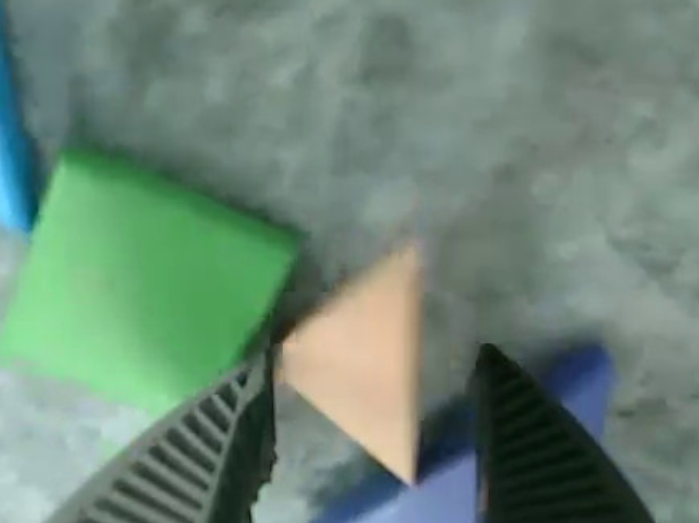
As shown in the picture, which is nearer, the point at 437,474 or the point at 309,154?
the point at 309,154

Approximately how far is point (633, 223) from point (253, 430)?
6.5cm

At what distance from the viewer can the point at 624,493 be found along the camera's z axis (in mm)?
92

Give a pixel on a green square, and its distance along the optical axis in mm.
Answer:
[140, 281], 108 mm

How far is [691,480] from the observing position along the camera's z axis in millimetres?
146

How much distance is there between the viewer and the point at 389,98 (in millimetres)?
99

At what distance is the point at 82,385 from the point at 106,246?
30mm

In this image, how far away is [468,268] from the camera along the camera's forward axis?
11.5cm

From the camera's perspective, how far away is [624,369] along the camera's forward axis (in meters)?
0.130

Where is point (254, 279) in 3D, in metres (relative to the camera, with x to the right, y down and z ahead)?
(-0.014, 0.003, 0.109)

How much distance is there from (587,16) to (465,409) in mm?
71

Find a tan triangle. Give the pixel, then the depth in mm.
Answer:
[355, 328], 115 mm

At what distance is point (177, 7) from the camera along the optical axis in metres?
0.092

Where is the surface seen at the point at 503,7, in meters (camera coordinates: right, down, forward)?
(0.020, -0.032, 0.095)

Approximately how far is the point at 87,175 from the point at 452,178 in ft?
0.167

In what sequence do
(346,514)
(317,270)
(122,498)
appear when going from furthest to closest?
(346,514) > (317,270) > (122,498)

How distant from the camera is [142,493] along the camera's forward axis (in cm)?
9.0

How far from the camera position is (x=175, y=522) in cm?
8.7
